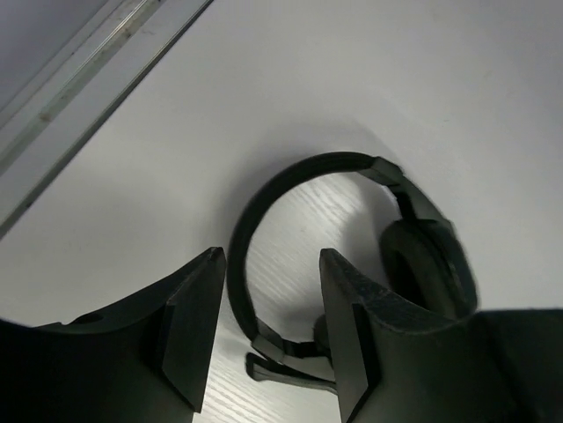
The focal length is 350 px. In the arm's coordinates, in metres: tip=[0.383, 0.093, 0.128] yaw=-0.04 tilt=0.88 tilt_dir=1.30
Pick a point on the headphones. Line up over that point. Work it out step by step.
Headphones: pixel (425, 263)
Spot straight below the gripper: (239, 234)
Gap right in the picture ≈ 0.122 m
Gap up in the picture ≈ -0.020 m
Picture right, in the arm's axes = (cos(yaw), sin(yaw)) = (cos(-0.04), sin(-0.04)) = (0.999, -0.040)
Picture up, in the arm's axes = (-sin(yaw), cos(yaw)) = (0.040, 0.999)
Move = gap right × picture right + gap up × picture up = 0.122 × (0.999, -0.040) + (-0.020) × (0.040, 0.999) = (0.121, -0.025) m
Target = tip + move = (0.383, 0.093) + (0.121, -0.025) = (0.504, 0.068) m
Length of the move = √(0.121² + (-0.025)²) = 0.124 m
Lined up to begin with (within 0.02 m)? 0.124 ≥ 0.02, so no
